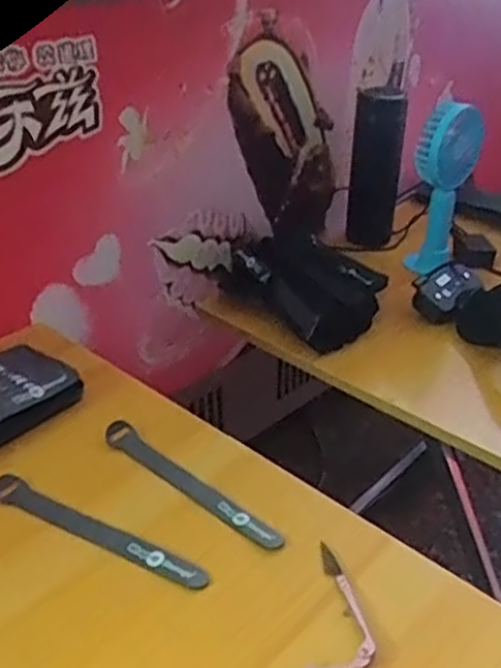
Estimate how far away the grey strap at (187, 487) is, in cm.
57.0
